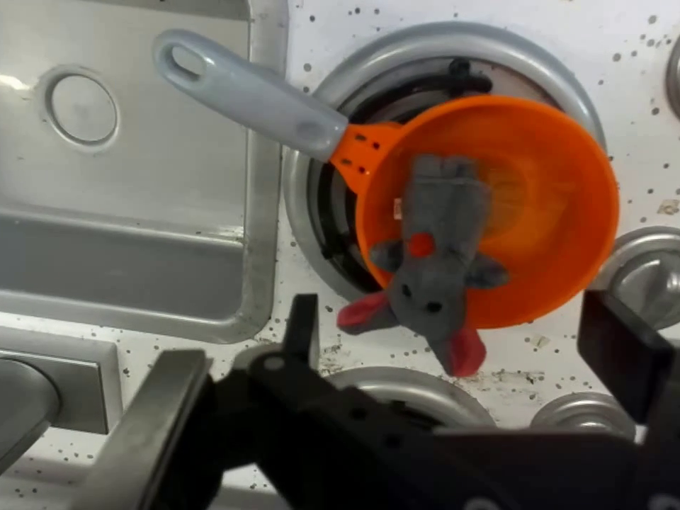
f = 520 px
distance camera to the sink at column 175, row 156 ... 0.301 m
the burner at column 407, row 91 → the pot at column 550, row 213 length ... 0.072 m
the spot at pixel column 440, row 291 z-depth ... 0.174 m
